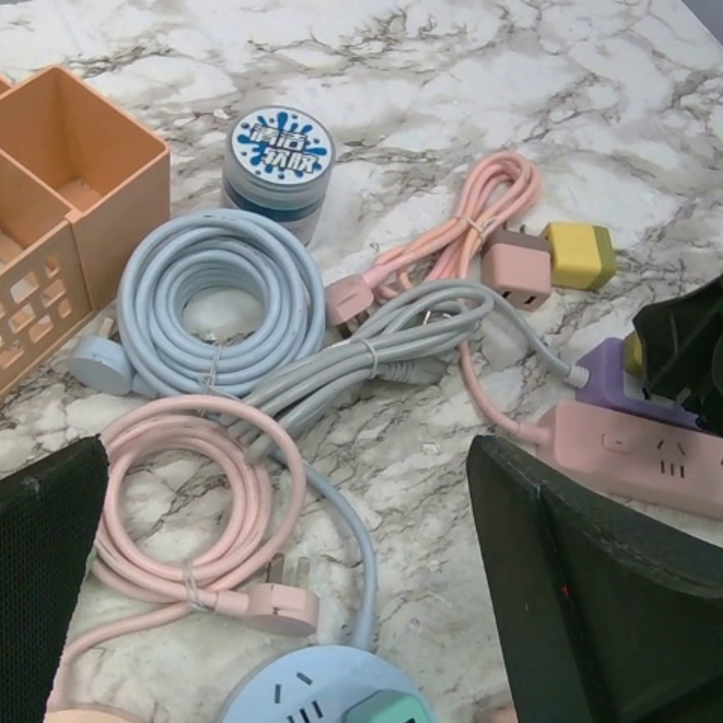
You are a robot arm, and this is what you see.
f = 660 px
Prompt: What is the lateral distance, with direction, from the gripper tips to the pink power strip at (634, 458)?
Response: right: 0.194 m

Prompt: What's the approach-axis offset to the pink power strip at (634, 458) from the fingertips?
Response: 0.121 m

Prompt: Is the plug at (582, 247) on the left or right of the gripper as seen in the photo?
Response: right

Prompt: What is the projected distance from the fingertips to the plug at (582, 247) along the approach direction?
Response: 0.267 m

